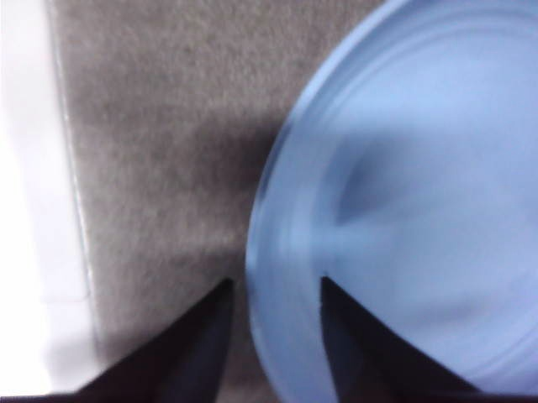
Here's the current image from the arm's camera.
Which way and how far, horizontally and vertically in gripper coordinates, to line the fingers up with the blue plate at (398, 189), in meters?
0.046 m right, 0.024 m up
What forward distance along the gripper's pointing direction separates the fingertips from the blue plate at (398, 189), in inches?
1.2 in
